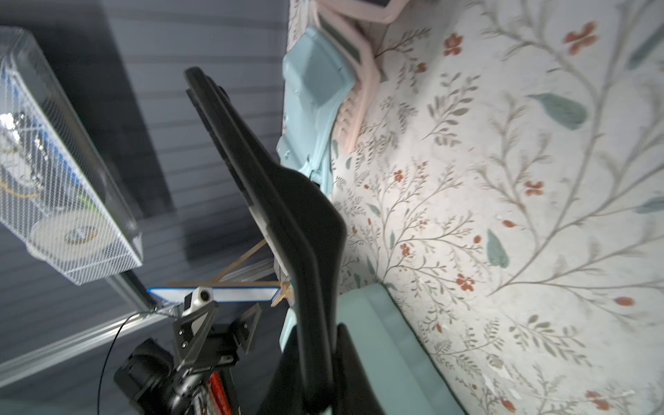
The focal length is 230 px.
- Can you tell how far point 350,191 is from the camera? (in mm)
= 384
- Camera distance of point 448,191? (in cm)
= 23.6
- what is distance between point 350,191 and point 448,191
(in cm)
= 16.9
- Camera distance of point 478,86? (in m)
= 0.191
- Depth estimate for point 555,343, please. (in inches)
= 7.4
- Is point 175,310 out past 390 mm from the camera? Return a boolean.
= True
